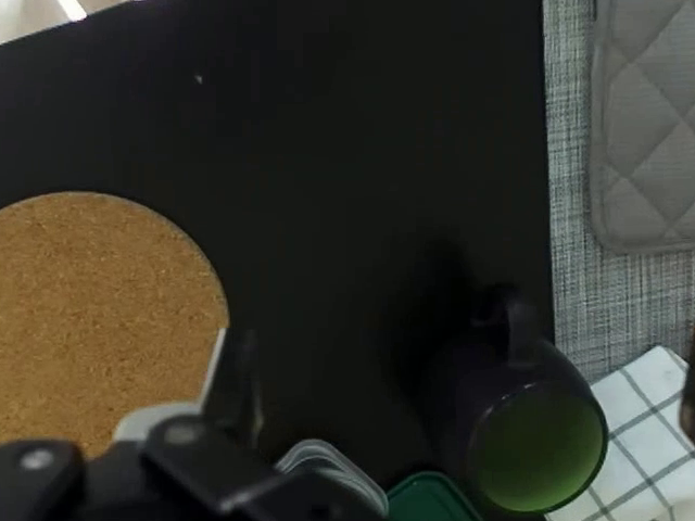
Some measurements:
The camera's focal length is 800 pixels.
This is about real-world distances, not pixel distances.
Length of the straight line joining the spot at pixel x=250, y=319 and the spot at pixel x=136, y=186?
113 millimeters

Find the green lid. Give the pixel, then the depth in mm. It may not be in the frame, in which case answer 'skip'.
x=432, y=503, 588 millimeters

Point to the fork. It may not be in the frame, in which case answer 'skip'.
skip

